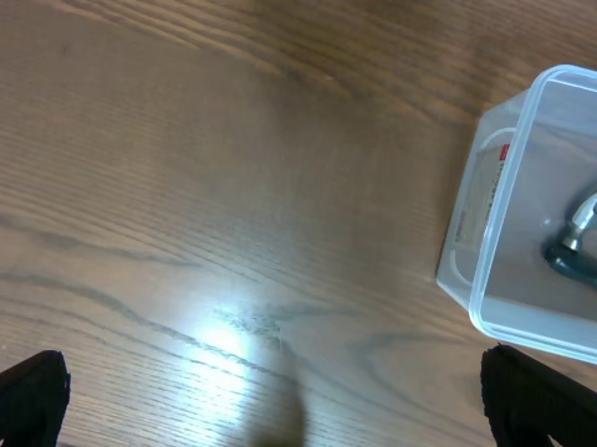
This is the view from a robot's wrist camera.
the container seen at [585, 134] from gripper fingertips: 389 mm
